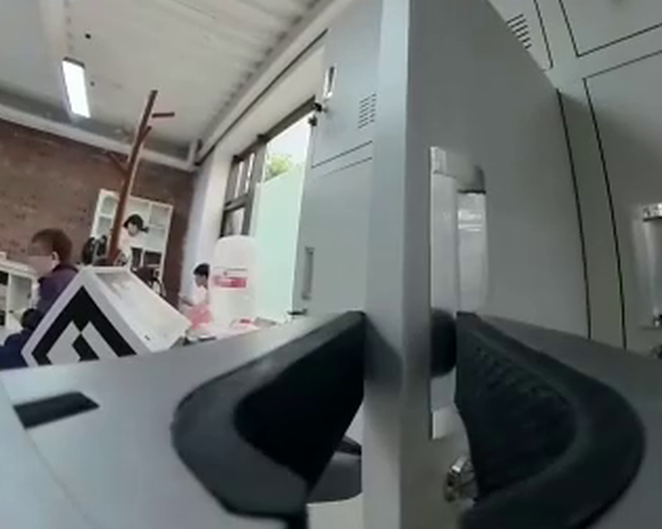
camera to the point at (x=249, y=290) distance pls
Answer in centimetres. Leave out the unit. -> 176
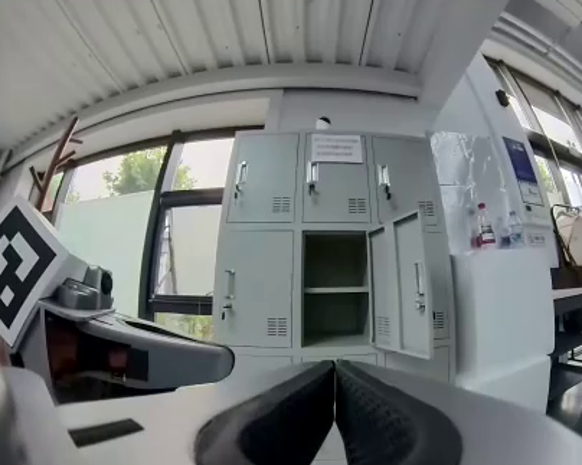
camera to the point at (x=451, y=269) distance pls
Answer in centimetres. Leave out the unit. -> 71
